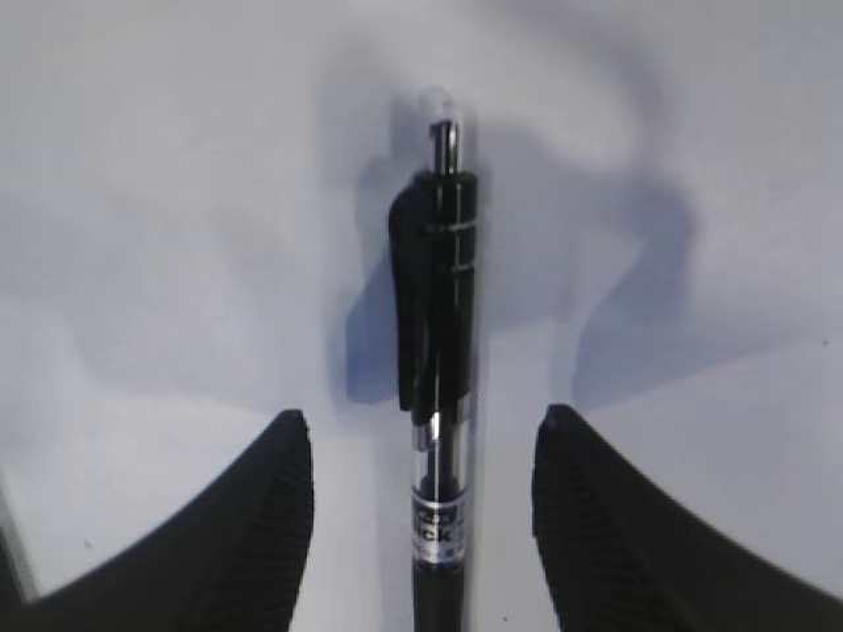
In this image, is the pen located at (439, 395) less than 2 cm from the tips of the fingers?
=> yes
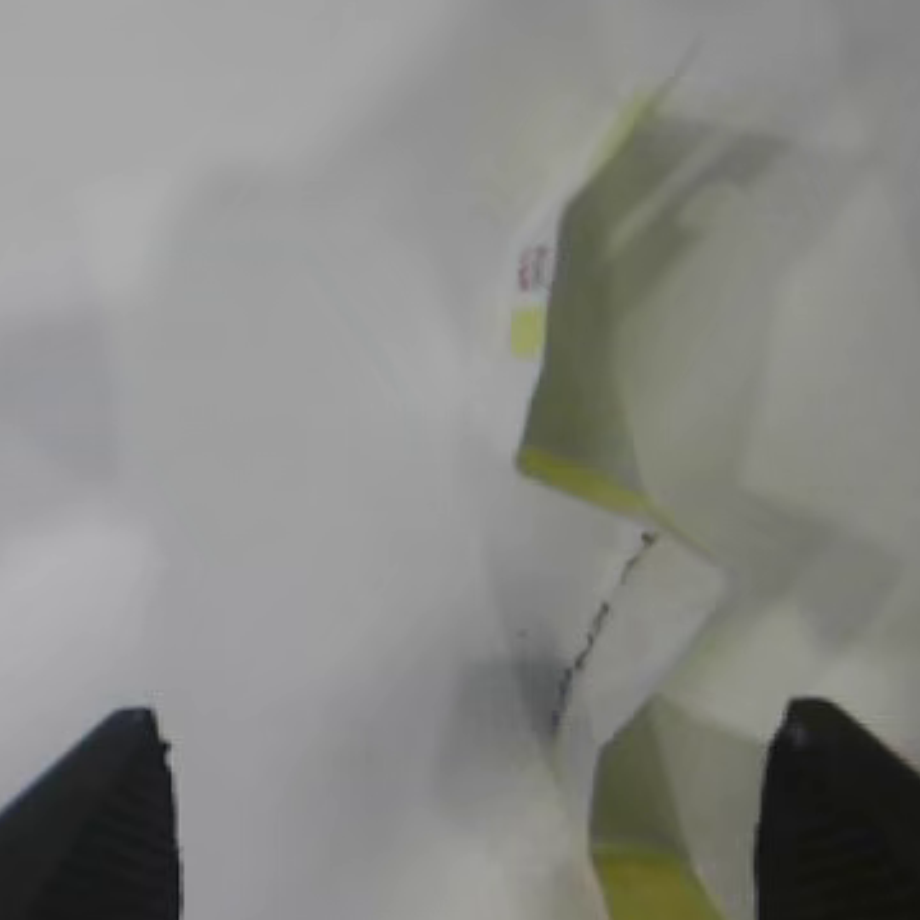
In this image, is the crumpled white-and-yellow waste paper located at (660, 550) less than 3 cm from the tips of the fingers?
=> no
